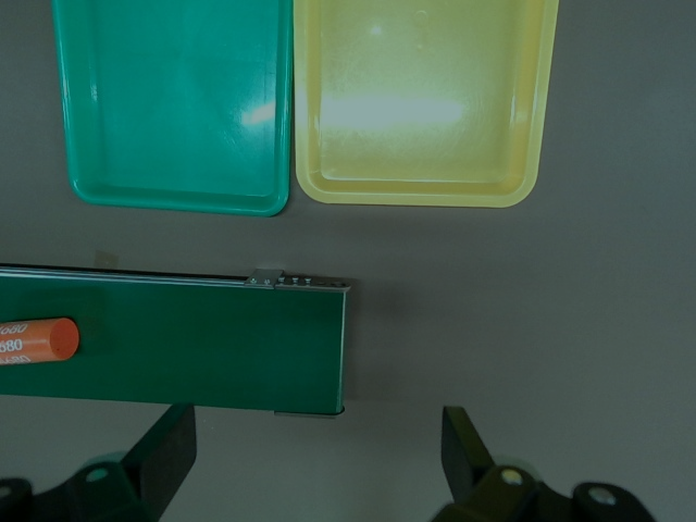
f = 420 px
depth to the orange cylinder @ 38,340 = 44.2 cm
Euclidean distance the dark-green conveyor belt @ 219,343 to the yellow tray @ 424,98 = 35.6 cm
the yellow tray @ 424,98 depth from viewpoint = 46.5 cm
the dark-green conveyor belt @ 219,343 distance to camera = 47.1 cm
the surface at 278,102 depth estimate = 46.3 cm
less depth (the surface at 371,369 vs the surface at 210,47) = the surface at 210,47
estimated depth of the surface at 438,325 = 52.9 cm
